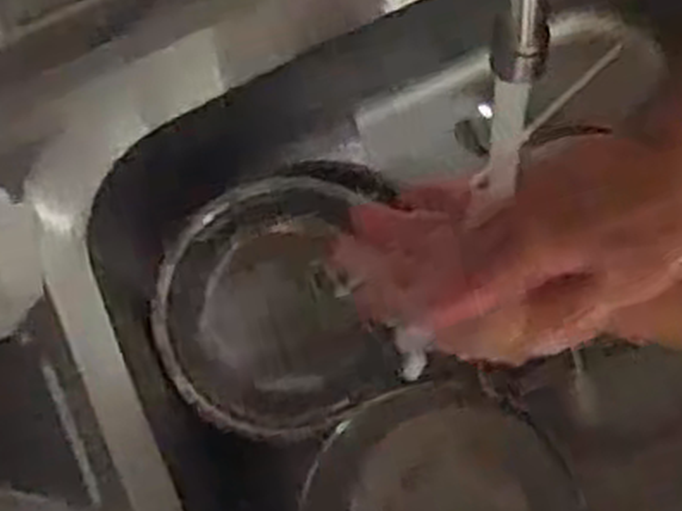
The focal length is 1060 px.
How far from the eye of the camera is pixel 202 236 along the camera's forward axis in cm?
71.1

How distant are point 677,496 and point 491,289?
1.092 ft

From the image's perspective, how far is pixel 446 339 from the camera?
52.5 cm

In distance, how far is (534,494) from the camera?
748 millimetres

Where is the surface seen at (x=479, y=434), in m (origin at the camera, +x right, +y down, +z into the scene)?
(0.099, 0.126, 0.767)

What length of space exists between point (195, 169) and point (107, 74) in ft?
0.444

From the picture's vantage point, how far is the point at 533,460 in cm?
75.8

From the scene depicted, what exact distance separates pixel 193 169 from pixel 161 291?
102mm

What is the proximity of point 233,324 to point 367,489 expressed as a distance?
145 mm

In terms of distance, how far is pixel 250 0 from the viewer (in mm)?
645

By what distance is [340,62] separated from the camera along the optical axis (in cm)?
74.7

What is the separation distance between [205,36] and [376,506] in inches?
13.21

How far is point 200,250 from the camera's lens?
2.402 ft

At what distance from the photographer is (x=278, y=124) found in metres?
0.766

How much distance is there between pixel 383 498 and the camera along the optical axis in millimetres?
752

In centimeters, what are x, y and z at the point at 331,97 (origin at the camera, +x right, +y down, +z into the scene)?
(-0.7, -11.4, 76.4)

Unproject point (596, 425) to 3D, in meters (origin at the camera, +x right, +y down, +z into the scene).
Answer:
(0.185, 0.123, 0.771)
